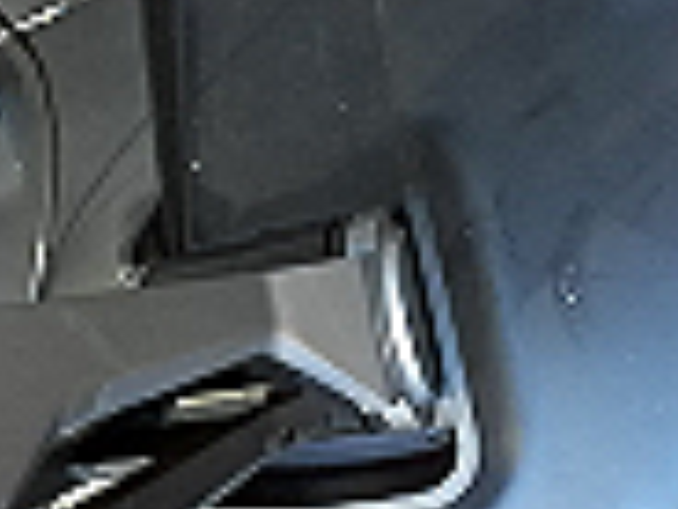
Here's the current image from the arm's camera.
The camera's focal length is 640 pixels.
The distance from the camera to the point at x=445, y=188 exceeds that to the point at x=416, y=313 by 2.2 inches.
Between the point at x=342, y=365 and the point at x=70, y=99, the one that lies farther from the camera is the point at x=70, y=99.
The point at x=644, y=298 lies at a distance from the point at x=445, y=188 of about 5.2 inches.
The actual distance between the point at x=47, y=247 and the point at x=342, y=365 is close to 13.1 inches.
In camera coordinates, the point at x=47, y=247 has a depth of 20.3 inches.
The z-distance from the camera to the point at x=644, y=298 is 14.5 inches.
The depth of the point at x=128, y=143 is 19.6 inches.
